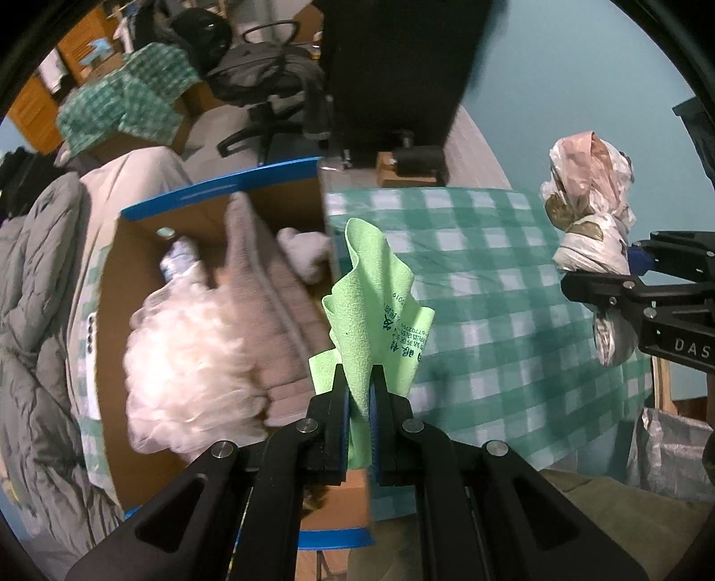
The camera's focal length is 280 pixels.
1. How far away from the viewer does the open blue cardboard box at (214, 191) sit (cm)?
About 21.9 cm from the camera.
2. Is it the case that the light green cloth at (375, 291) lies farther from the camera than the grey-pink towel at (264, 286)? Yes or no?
No
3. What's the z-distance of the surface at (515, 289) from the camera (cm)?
Its depth is about 30.3 cm.
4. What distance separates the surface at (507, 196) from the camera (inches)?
Depth: 13.5 in.
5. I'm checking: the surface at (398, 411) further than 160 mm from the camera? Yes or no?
No
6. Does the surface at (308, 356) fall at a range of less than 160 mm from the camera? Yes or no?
No
